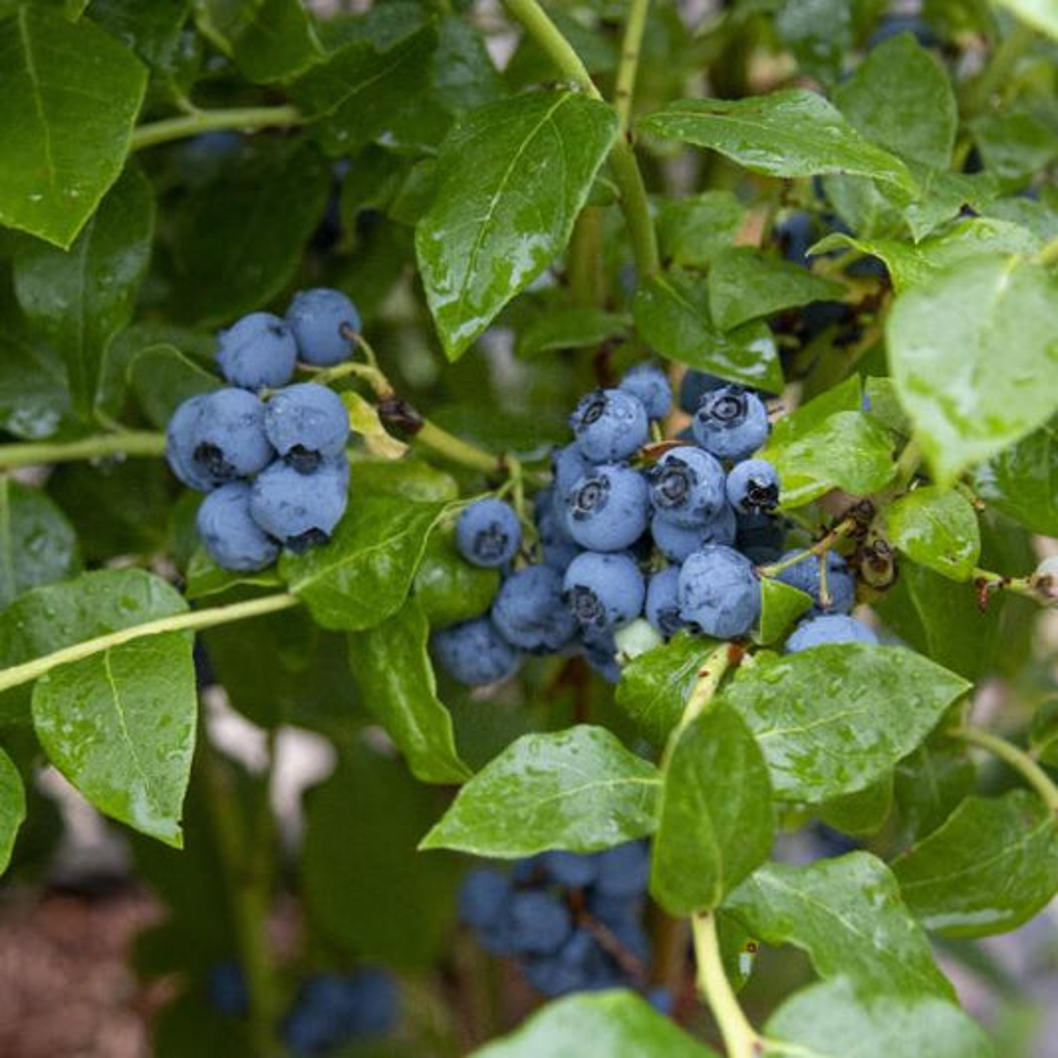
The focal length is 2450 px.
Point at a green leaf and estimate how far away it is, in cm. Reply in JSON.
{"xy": [779, 135], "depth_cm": 38.1}
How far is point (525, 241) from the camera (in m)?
0.384
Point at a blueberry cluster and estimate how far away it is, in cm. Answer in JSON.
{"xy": [268, 435], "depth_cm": 40.7}
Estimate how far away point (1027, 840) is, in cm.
42.5
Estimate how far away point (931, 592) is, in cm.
40.4
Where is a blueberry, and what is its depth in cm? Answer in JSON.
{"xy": [300, 503], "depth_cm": 40.8}
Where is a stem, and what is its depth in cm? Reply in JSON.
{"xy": [213, 124], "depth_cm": 45.3}
